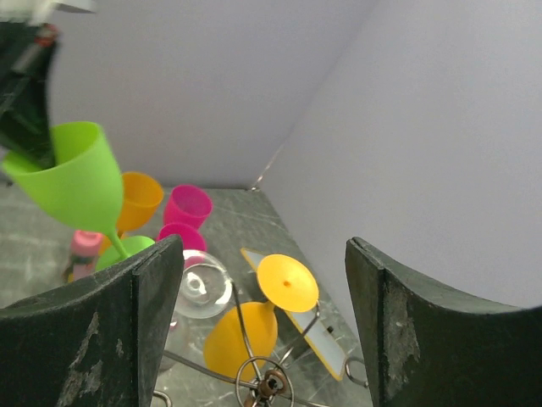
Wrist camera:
[request] What's farther from the viewpoint: the surface at column 468, row 202 or the surface at column 227, row 119?
(A) the surface at column 227, row 119 (B) the surface at column 468, row 202
[reply] A
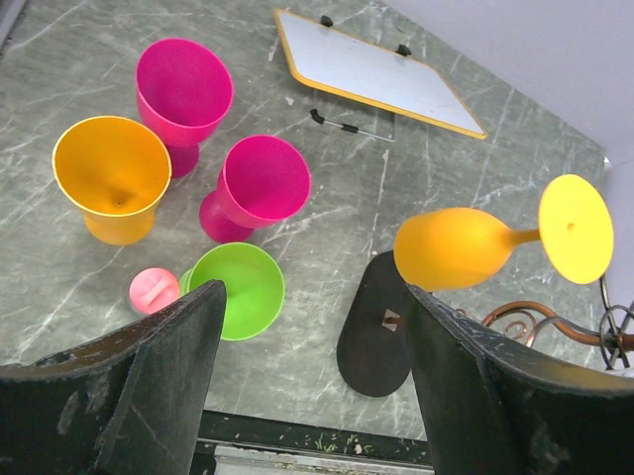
[request] What's farther from the viewpoint: the surface at column 310, row 337 or the surface at column 150, row 120?
(A) the surface at column 310, row 337 (B) the surface at column 150, row 120
[reply] A
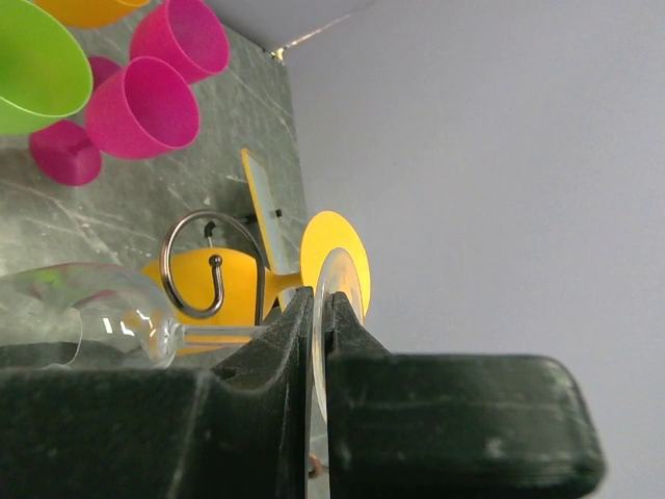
[request] What's farther from the viewpoint: the surface at column 440, row 339 or the surface at column 114, row 229?
(A) the surface at column 114, row 229 (B) the surface at column 440, row 339
[reply] B
